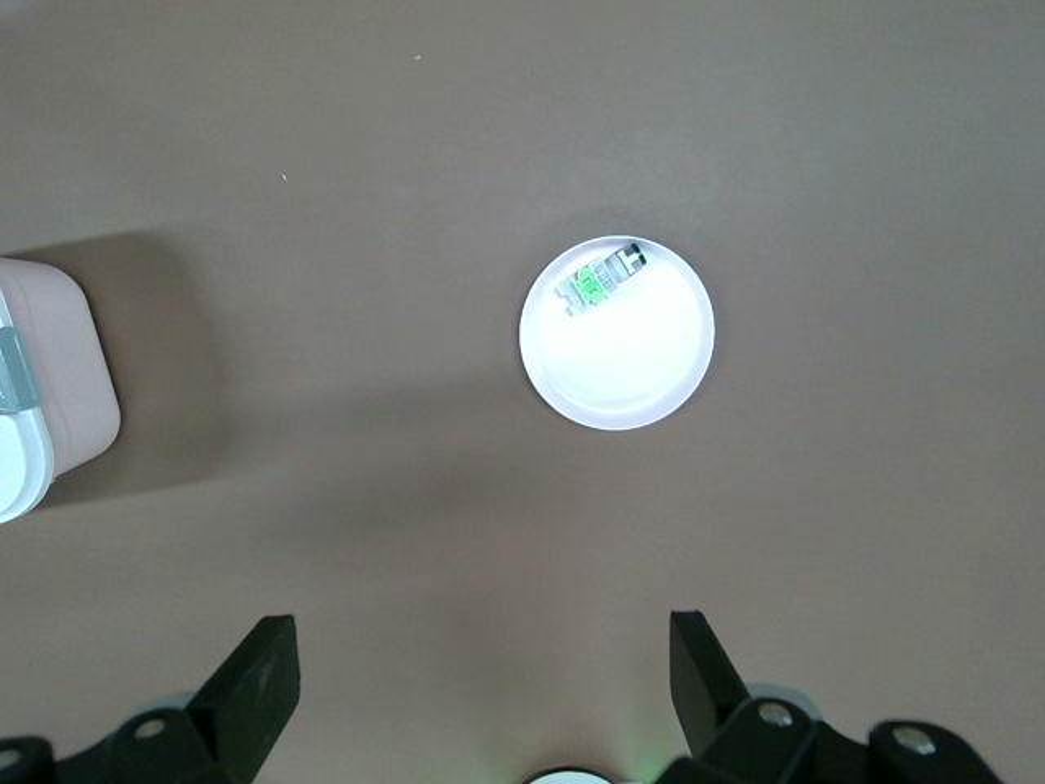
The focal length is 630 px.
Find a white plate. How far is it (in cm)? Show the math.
Location: (629, 368)
Edge pixels: (518, 333), (714, 333)
Span in the image = 714 − 518 = 196 px
Actual span ≈ 18.5 cm
Distance = focal length × actual span / span in the image = 630 × 18.5 / 196 = 59.5 cm
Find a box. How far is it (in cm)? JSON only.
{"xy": [48, 394], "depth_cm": 52.6}
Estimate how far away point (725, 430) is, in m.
0.63
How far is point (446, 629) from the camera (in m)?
0.68
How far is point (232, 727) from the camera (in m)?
0.12
